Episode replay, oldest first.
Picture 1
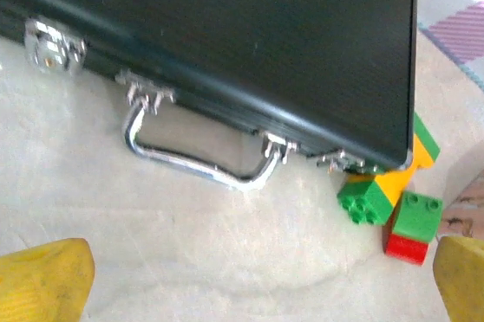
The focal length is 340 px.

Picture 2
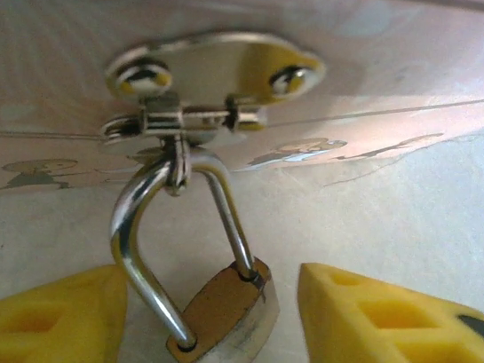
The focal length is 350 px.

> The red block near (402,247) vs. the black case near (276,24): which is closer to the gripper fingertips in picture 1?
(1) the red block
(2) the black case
2
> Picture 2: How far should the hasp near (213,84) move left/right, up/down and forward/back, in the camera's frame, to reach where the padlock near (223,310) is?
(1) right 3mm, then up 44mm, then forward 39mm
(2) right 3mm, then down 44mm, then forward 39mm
2
